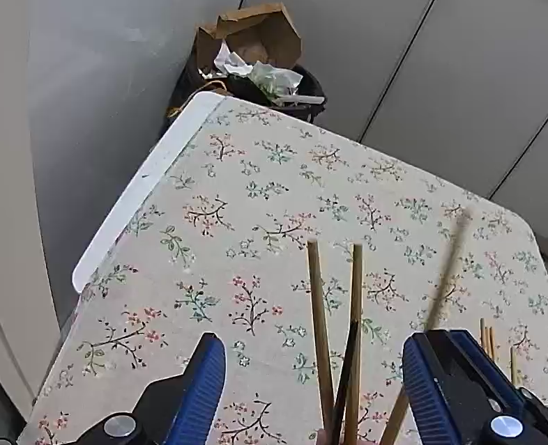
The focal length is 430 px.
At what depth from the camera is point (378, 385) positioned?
36.5 centimetres

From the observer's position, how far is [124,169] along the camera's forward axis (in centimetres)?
69.1

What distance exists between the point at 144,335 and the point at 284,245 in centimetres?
18.2

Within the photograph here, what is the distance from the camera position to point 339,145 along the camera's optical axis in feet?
2.018

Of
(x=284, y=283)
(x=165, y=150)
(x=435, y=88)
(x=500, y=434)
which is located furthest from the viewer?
(x=435, y=88)

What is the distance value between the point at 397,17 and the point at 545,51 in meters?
0.366

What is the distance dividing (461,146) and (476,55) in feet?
0.828

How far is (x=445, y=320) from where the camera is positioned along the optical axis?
444mm

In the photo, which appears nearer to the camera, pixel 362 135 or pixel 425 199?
pixel 425 199

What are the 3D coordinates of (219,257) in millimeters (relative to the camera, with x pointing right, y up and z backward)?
(-52, -33, -412)

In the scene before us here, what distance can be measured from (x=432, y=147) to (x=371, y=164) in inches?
20.67

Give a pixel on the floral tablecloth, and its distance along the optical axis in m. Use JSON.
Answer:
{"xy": [246, 216], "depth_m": 0.459}

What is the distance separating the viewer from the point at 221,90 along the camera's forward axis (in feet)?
2.269

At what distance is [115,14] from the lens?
0.443 m

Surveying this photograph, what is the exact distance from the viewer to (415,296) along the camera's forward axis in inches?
18.01

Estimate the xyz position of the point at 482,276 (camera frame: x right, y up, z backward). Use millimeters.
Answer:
(273, -70, -516)

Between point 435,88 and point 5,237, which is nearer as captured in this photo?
point 5,237

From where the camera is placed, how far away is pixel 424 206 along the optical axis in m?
0.579
